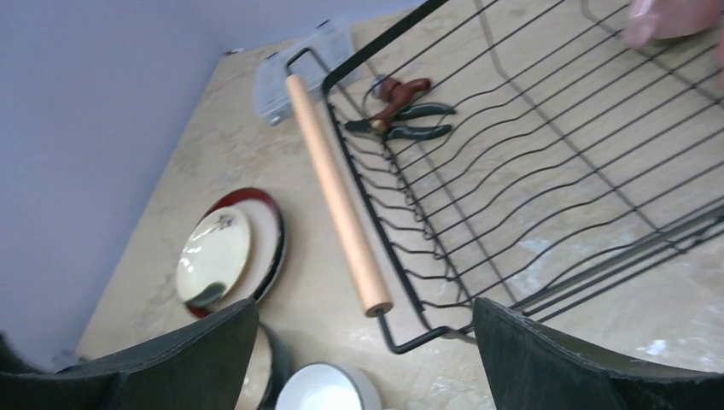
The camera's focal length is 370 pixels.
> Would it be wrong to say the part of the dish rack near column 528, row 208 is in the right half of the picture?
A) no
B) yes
A) no
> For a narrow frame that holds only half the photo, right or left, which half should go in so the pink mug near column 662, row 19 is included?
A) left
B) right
B) right
